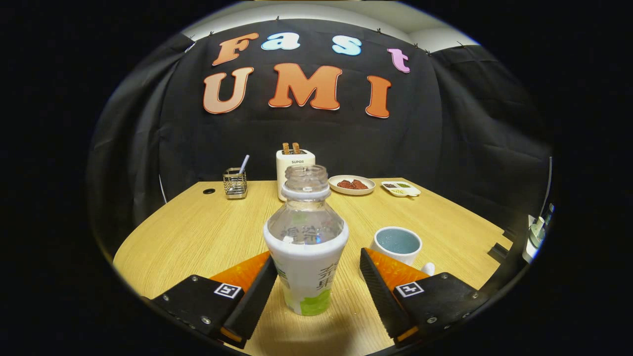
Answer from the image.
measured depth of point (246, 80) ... 23.5 in
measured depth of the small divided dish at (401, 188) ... 25.8 in
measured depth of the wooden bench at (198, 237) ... 10.4 in
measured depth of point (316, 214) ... 3.9 in
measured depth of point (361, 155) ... 33.3 in
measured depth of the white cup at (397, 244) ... 9.9 in
